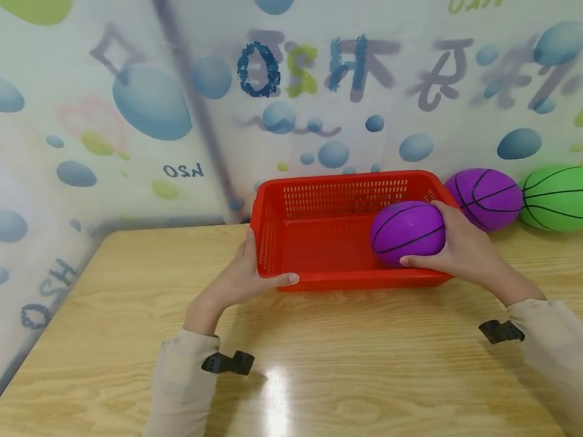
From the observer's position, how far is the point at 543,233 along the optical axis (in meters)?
0.552

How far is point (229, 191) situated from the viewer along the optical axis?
1.960 feet

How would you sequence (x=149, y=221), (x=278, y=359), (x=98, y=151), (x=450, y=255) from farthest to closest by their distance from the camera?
(x=149, y=221), (x=98, y=151), (x=278, y=359), (x=450, y=255)

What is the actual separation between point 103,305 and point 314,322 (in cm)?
37.6

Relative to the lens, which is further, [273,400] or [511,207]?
[511,207]

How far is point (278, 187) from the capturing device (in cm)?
58.3

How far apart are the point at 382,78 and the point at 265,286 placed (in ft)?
1.306

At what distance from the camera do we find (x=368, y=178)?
0.583 meters

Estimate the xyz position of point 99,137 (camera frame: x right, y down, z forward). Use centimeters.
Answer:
(-34.3, -16.0, 51.2)

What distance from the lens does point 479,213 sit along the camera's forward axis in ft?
1.632

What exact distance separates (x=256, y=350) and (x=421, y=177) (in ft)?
1.486

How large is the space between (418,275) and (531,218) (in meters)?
0.249

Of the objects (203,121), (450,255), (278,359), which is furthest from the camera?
(203,121)

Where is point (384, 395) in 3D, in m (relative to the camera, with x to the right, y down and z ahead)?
(0.122, 0.257, 0.379)

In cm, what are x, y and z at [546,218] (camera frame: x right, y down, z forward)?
(45.1, 0.0, 51.4)

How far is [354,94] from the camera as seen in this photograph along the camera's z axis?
1.568ft

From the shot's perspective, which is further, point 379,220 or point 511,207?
point 511,207

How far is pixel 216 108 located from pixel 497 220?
1.720 feet

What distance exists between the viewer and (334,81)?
1.518 feet

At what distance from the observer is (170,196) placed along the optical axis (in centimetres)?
61.2

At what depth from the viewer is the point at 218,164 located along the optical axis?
1.786ft

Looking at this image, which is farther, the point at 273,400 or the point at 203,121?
the point at 203,121

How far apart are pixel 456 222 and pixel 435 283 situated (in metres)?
0.142
